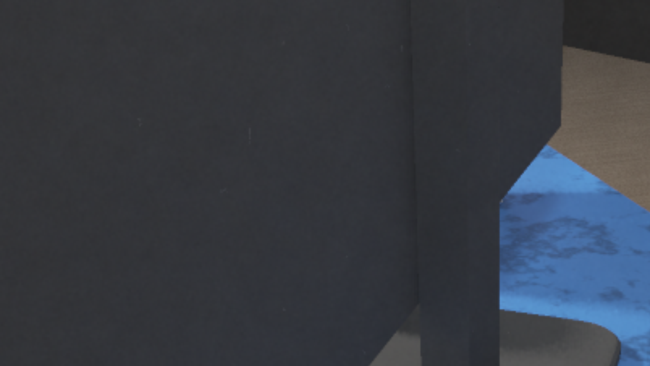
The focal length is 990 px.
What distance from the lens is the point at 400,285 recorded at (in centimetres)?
46.1

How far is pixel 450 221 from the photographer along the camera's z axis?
0.463m

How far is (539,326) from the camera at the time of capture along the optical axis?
595 millimetres

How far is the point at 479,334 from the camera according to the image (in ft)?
1.624

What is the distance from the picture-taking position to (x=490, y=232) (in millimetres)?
499

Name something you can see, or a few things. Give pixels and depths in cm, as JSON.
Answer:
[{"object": "monitor", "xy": [225, 149], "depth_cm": 30.4}]

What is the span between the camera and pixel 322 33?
36.1cm
